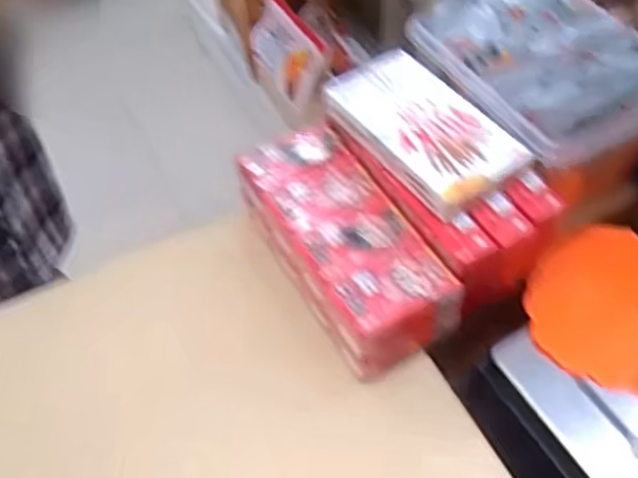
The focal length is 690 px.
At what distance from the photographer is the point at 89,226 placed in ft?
6.271

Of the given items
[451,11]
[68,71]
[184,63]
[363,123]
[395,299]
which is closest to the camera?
[395,299]

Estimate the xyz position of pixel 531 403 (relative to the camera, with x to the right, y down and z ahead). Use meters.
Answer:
(0.163, 0.126, 0.530)

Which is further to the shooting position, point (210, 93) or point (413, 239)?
point (210, 93)

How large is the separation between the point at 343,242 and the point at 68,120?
1531 mm

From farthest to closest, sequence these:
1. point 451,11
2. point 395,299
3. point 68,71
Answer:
point 68,71 > point 451,11 > point 395,299

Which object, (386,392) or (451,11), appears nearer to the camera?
(386,392)

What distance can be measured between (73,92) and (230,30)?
449 millimetres

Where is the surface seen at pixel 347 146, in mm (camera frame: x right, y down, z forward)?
(24, -77, 576)

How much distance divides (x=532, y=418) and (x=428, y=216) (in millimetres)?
179

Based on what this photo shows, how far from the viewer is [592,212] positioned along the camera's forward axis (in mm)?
625

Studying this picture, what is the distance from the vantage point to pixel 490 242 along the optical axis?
494 millimetres

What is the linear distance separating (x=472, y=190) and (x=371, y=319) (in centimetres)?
12.0

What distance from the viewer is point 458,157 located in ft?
1.668

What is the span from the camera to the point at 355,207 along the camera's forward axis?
544 millimetres

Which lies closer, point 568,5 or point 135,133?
point 568,5

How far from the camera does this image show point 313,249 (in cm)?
51.5

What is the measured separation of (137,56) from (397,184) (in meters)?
1.629

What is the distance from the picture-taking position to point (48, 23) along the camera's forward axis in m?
1.787

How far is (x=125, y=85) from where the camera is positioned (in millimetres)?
1966

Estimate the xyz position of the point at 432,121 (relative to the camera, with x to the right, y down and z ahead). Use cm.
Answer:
(8.7, -9.1, 53.3)

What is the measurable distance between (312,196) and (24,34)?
1.476 metres

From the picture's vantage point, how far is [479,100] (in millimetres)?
545
